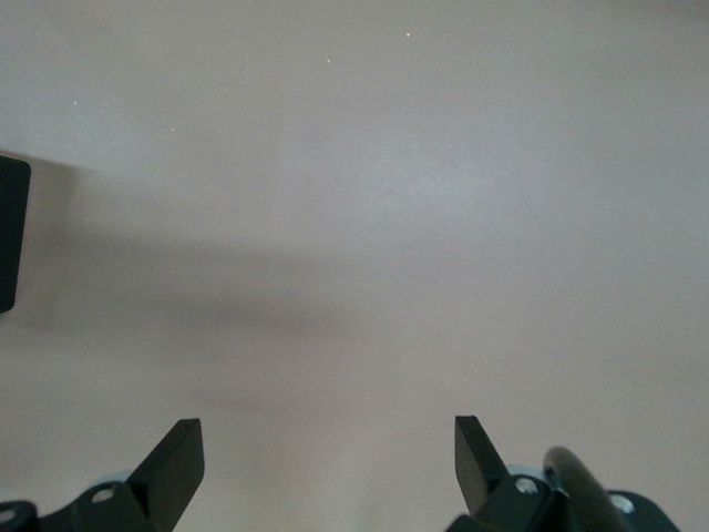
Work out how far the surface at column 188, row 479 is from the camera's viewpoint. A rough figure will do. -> Roughly 14 cm.
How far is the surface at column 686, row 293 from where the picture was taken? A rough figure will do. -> 64 cm or so.
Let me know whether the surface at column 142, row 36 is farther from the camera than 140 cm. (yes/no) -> No.
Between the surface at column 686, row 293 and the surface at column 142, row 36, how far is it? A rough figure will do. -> About 87 cm apart.
